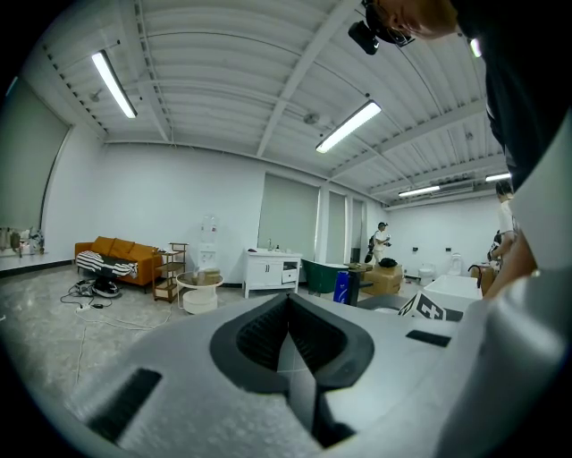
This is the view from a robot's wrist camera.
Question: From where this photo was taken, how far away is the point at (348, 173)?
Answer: 3.35 meters

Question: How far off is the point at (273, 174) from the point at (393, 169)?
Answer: 3.01 meters

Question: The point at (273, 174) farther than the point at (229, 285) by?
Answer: 0.58 meters

